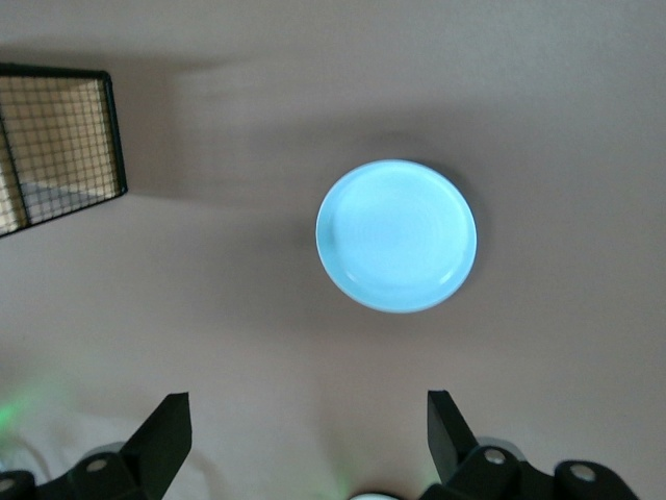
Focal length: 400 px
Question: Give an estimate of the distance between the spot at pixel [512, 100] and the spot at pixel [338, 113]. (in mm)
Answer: 179

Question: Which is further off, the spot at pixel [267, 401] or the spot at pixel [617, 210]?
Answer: spot at pixel [267, 401]

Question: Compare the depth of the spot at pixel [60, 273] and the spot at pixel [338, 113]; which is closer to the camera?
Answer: spot at pixel [338, 113]

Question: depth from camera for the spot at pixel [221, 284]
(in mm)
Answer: 581

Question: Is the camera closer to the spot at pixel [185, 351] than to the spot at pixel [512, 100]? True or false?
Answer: False

